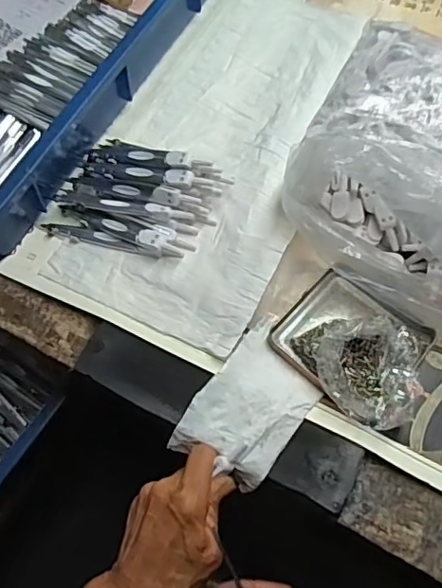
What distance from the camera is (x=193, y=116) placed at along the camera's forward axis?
539mm

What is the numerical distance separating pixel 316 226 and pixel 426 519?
0.217 meters

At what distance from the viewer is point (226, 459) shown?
39.2 cm

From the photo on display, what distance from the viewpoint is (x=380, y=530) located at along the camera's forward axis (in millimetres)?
389

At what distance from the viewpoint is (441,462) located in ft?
1.325

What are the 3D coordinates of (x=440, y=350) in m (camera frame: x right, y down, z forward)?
(0.167, 0.041, 0.439)

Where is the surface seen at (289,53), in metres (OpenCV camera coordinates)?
(0.072, -0.259, 0.575)

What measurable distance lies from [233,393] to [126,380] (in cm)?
8.2

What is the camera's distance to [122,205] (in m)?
0.478

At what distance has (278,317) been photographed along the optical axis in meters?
0.437

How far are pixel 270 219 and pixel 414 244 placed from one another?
0.117m

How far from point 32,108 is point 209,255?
22.4 centimetres

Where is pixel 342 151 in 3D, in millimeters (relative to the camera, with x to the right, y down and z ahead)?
(91, -110, 414)

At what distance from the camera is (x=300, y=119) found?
515 mm

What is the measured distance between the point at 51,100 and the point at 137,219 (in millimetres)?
155

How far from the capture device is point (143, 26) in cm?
49.4

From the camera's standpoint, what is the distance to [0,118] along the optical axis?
1.623 ft
